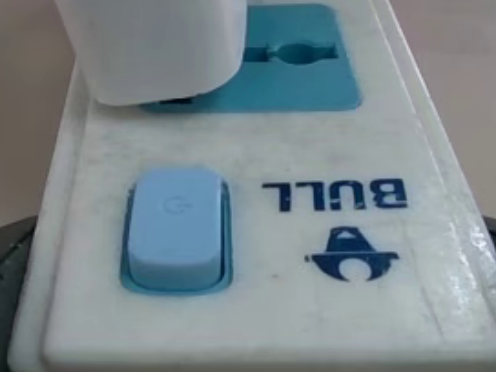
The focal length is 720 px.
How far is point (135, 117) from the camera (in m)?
0.106
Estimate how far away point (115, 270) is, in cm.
8.4
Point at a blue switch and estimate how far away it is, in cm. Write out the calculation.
Pixel: (177, 212)
Opposite edges: (126, 229), (227, 229)
Apparent span = 227 − 126 = 101 px
Physical span ≈ 1.2 cm
Distance = focal length × physical span ÷ apparent span = 720 × 1.2 ÷ 101 = 8.6 cm
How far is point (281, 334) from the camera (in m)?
0.077
